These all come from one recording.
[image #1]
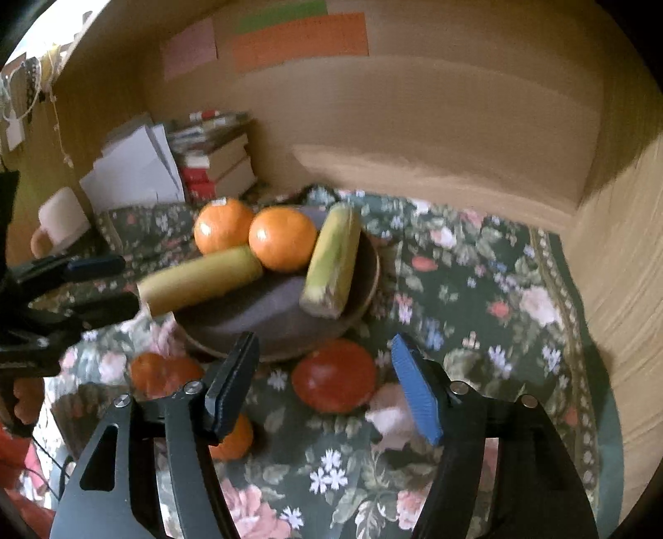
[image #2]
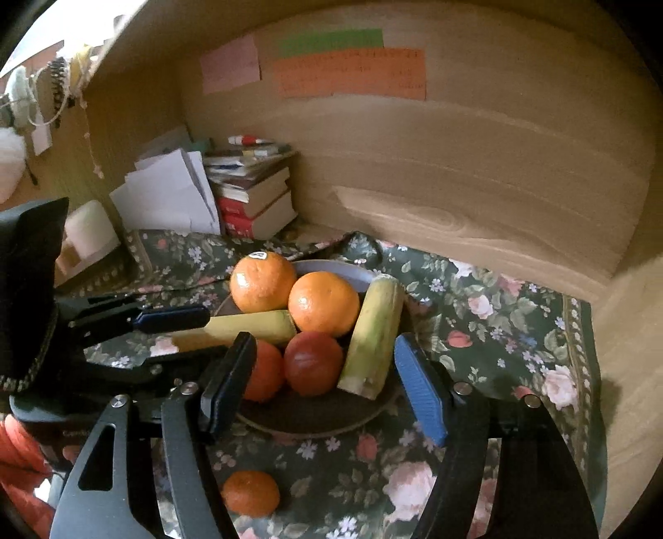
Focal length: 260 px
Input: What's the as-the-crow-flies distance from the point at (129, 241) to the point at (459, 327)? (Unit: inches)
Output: ~19.4 inches
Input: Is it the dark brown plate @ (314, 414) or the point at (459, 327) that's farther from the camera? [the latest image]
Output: The point at (459, 327) sits farther back.
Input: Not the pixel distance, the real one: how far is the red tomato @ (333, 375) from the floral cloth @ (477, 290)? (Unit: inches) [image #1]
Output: 6.3 inches
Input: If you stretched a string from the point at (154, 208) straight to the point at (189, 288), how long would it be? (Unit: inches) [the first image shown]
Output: About 8.7 inches apart.
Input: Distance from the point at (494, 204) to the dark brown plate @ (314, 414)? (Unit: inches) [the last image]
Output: That's roughly 11.5 inches.
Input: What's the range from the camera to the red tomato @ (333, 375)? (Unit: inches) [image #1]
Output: Approximately 5.2 inches.
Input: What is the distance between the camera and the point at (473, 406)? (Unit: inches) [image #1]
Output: It's roughly 2.4 inches from the lens.
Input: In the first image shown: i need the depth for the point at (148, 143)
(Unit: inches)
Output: Somewhere near 10.8 inches.
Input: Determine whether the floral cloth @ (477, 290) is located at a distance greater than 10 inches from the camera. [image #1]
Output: No.
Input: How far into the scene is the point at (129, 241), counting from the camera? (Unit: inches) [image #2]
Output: Close to 13.3 inches.
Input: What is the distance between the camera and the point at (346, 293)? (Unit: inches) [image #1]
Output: Roughly 7.2 inches.
